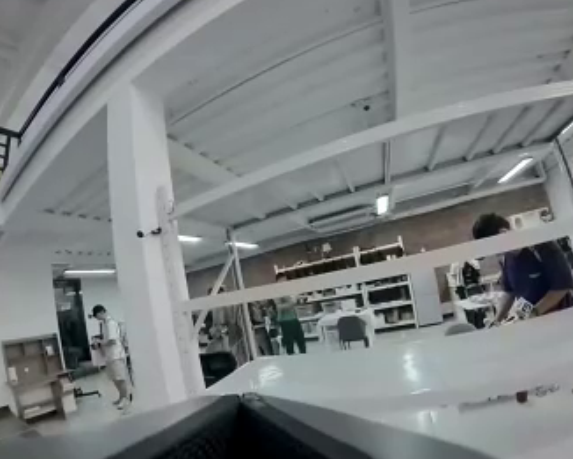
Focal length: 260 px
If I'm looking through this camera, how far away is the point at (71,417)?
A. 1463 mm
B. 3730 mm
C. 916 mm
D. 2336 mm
D
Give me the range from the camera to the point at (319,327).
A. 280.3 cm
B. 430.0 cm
B
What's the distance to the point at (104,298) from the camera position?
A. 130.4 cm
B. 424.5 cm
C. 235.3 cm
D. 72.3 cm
B
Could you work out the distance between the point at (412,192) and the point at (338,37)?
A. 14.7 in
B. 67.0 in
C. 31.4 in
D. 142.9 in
D
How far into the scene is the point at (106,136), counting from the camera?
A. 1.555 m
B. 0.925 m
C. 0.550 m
A
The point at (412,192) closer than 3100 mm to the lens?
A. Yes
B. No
B
